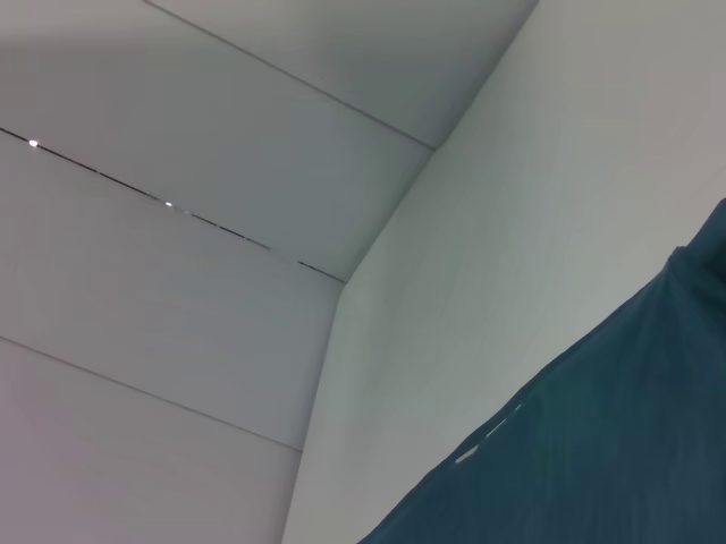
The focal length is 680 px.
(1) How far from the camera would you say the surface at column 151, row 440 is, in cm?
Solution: Approximately 104.2 centimetres.
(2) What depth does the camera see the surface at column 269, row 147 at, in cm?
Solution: I'd estimate 117.9 centimetres.
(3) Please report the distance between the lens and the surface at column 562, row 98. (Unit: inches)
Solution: Maybe 27.7 inches.
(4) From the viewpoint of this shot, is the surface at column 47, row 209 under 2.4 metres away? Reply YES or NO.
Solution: YES
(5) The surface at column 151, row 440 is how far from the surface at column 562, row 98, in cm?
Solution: It's about 75.7 centimetres.
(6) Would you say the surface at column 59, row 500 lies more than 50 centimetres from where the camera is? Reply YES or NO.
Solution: YES
